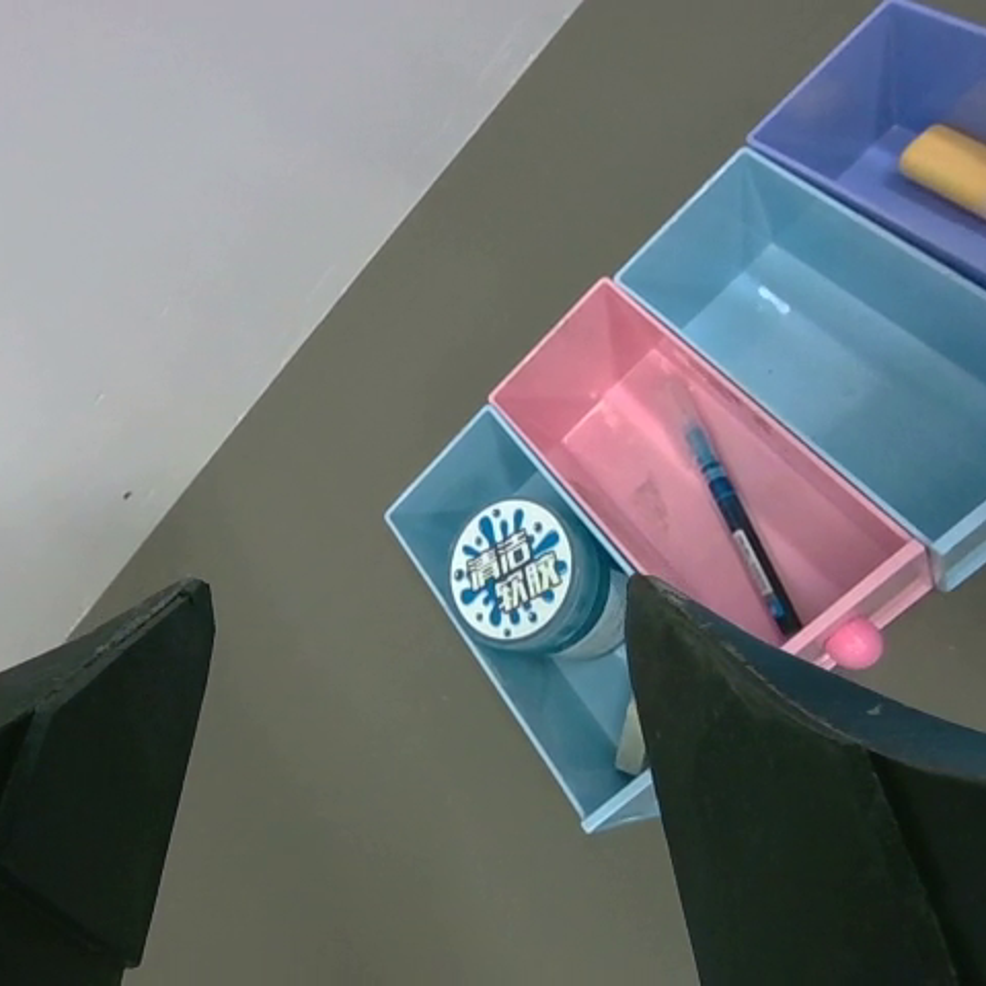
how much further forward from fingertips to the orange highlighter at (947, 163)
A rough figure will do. 24 centimetres.
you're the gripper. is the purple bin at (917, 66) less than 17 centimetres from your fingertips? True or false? False.
